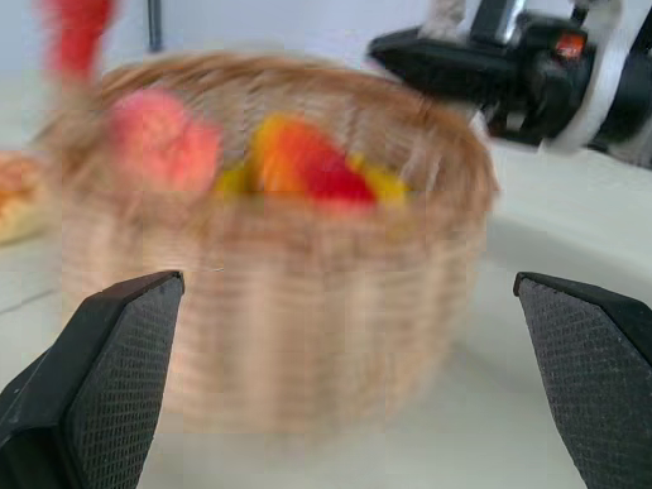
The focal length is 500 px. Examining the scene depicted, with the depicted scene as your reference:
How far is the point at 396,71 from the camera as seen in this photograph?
0.254m

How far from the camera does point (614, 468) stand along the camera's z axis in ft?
0.240

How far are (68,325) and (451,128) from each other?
0.714 ft

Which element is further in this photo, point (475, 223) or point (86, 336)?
point (475, 223)

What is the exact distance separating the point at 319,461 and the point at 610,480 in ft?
0.500

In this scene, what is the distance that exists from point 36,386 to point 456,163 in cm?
20.8

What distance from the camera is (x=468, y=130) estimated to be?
0.796 feet

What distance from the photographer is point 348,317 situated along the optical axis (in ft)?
0.568

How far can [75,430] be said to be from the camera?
0.058 m

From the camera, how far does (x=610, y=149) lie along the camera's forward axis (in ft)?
0.827

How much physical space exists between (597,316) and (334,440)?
16.3cm

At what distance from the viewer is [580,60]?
0.227m

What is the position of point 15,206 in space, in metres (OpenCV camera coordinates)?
(-0.203, -0.025, 0.318)

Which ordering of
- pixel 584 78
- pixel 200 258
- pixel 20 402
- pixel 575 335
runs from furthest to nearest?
pixel 584 78 → pixel 200 258 → pixel 575 335 → pixel 20 402

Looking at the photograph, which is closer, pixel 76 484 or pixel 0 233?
pixel 76 484

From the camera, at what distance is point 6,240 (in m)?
0.314

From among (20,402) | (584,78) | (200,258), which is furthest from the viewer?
(584,78)

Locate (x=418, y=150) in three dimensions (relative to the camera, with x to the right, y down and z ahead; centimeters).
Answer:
(4.9, -5.0, 26.8)

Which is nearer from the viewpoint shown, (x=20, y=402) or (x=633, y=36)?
(x=20, y=402)

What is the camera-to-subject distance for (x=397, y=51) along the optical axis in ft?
0.795

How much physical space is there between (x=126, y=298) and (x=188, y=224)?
0.077 m

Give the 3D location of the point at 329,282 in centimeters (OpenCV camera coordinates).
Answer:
(0.1, 1.2, 16.0)

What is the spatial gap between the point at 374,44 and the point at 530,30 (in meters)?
0.071
